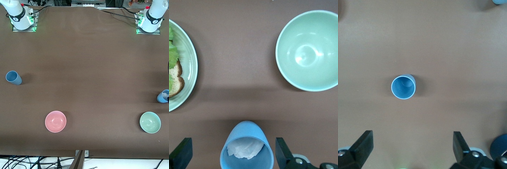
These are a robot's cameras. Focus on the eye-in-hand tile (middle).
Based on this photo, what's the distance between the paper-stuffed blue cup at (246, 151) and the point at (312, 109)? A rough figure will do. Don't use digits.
sixteen centimetres

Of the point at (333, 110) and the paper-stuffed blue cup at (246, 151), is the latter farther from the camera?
no

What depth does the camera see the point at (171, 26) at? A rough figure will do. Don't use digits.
twenty-six centimetres

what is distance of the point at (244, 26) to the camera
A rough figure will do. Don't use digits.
twenty-nine centimetres

